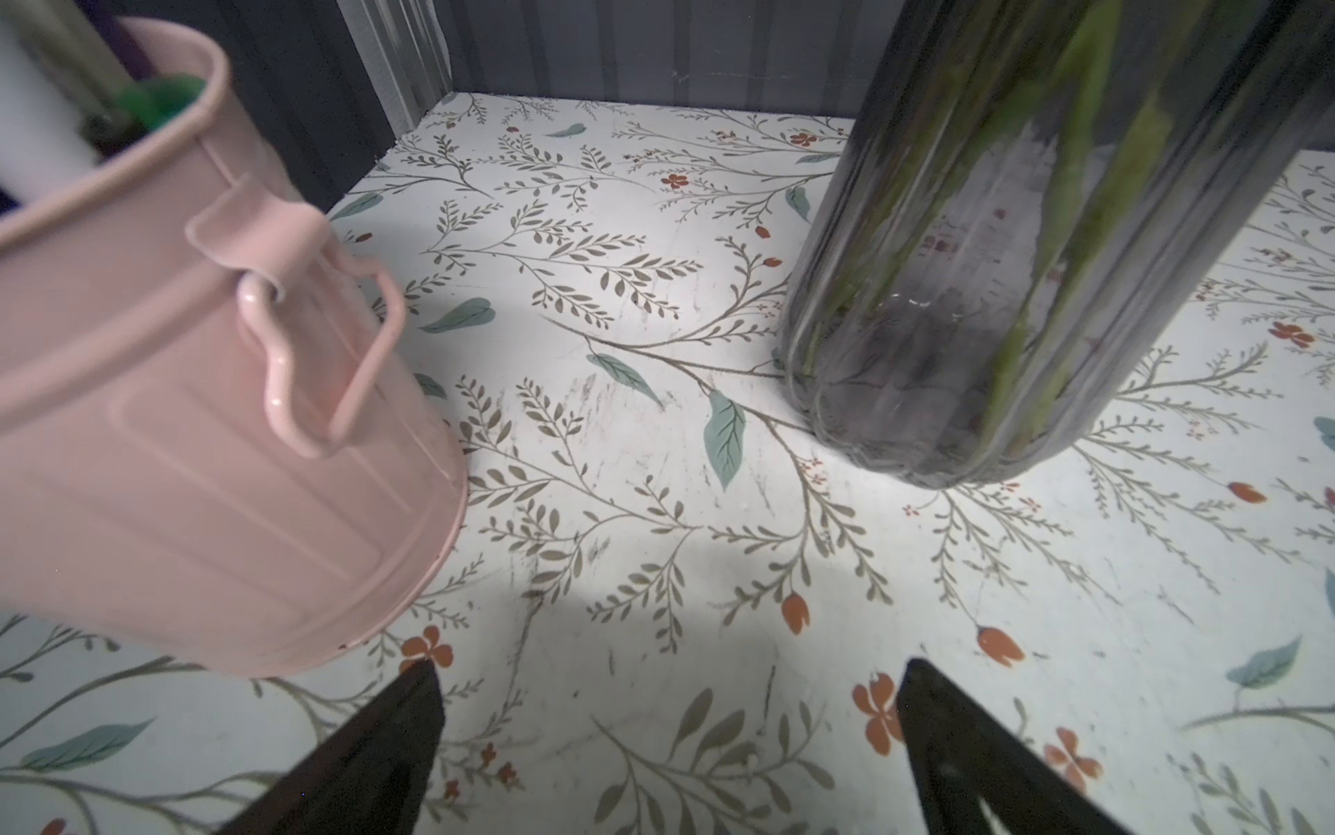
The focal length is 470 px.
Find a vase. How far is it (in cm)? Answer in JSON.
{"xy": [1073, 140], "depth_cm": 8.9}
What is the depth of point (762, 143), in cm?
29.9
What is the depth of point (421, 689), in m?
0.09
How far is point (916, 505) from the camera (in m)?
0.16
